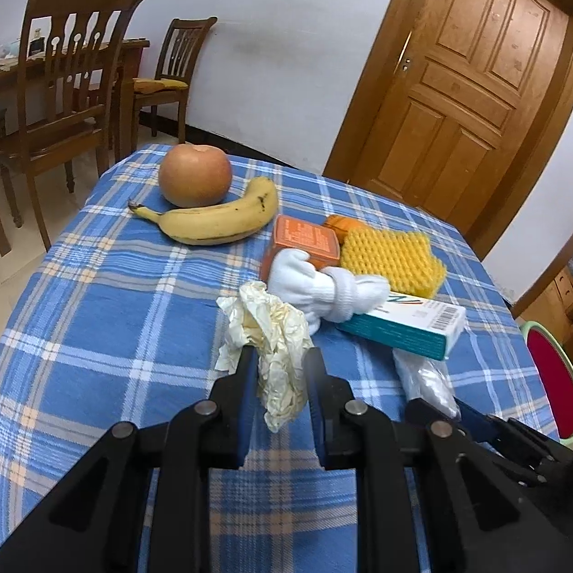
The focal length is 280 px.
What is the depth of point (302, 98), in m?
1.221
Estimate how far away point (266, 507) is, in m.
0.111
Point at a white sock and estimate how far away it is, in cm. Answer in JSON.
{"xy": [325, 287], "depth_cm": 16.4}
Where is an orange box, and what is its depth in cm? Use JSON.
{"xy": [304, 242], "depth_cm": 19.8}
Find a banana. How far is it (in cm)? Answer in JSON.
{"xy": [215, 217], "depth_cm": 21.4}
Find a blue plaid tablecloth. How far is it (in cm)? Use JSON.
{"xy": [106, 310], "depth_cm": 16.1}
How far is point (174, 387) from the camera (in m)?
0.144
